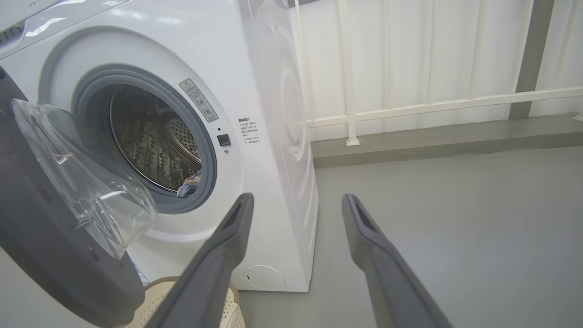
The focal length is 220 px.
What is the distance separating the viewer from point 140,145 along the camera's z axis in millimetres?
739

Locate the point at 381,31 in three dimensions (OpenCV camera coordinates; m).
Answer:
(0.467, -0.768, 1.118)

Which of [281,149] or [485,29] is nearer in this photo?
[281,149]

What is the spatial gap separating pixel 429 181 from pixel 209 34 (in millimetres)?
997

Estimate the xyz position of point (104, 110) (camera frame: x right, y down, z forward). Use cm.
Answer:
(-43.2, -16.7, 51.1)

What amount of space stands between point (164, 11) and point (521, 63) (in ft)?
5.221

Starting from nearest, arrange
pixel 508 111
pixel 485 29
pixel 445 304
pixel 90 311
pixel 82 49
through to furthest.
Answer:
pixel 90 311
pixel 82 49
pixel 445 304
pixel 485 29
pixel 508 111

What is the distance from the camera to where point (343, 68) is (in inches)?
48.23

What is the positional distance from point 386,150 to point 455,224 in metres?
0.540

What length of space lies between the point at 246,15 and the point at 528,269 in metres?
0.862

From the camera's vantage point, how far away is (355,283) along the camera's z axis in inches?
24.55

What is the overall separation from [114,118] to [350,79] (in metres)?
1.044

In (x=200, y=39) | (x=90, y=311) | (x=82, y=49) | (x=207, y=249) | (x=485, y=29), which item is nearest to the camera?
(x=207, y=249)

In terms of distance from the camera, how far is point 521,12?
97.8 cm

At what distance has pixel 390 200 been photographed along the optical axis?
0.911 m

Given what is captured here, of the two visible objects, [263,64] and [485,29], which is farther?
[485,29]

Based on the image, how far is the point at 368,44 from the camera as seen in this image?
115.6 cm

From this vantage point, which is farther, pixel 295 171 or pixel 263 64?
pixel 295 171

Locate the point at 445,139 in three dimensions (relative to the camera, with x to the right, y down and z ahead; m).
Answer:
(0.808, -0.223, 1.145)

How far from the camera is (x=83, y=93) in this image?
432mm

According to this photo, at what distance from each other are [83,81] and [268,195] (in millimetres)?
427

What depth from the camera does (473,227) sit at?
707 mm

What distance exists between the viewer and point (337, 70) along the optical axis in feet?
4.056
